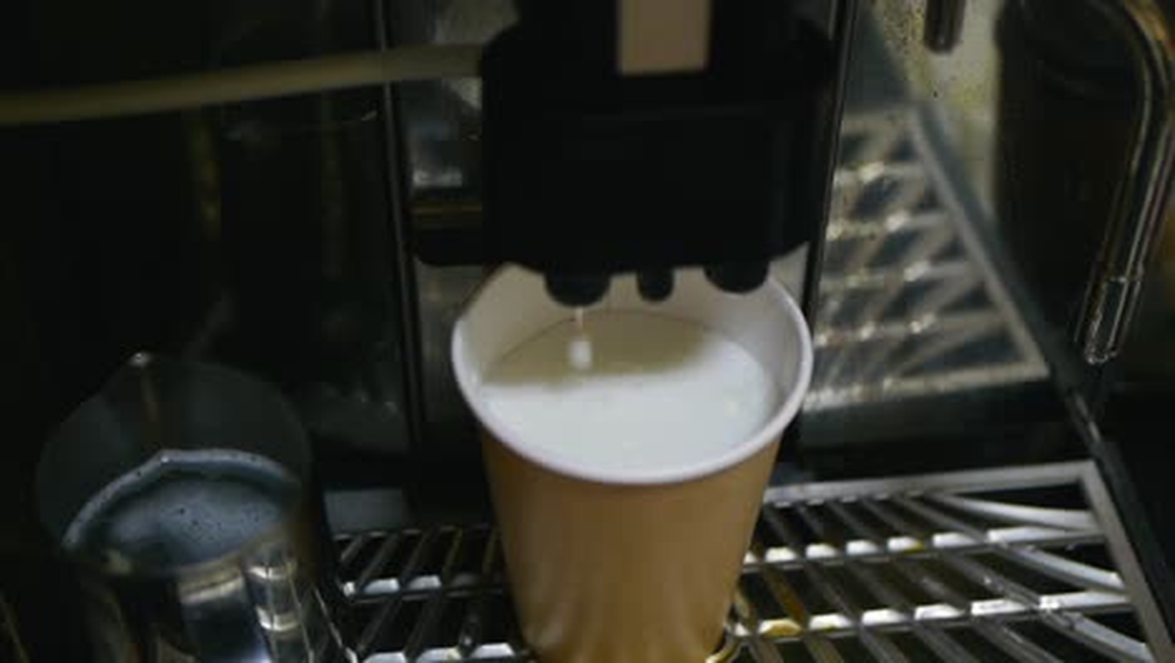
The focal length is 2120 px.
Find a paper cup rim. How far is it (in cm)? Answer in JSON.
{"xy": [643, 473], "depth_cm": 51.6}
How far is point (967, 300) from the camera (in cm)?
66.1
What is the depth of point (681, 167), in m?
0.47
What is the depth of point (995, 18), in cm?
59.6
